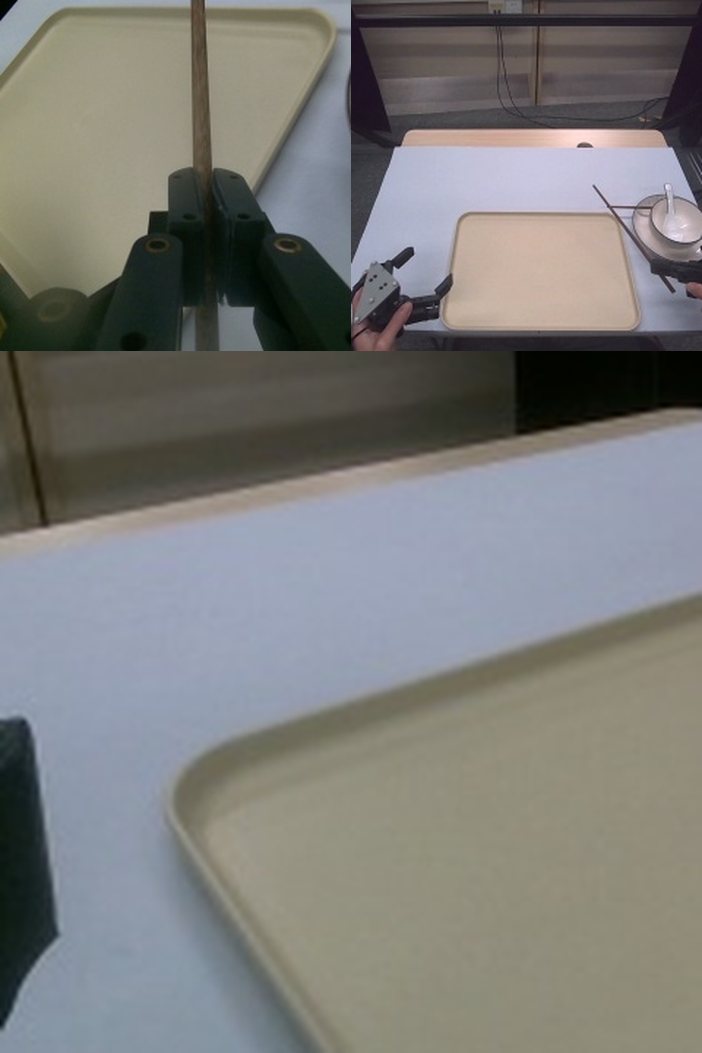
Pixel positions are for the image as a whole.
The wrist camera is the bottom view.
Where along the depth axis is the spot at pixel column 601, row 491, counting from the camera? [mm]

That's 523 millimetres.

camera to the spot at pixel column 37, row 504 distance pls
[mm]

Close to 1511 millimetres.

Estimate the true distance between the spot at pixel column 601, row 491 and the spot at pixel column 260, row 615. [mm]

approx 231 millimetres

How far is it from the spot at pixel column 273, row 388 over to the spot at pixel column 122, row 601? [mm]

Close to 1285 millimetres.

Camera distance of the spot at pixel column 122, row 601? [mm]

The spot at pixel column 122, row 601 sits about 413 millimetres away.

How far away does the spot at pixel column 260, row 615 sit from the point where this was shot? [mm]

397 millimetres.

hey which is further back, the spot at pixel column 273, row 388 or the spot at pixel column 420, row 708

The spot at pixel column 273, row 388 is deeper.

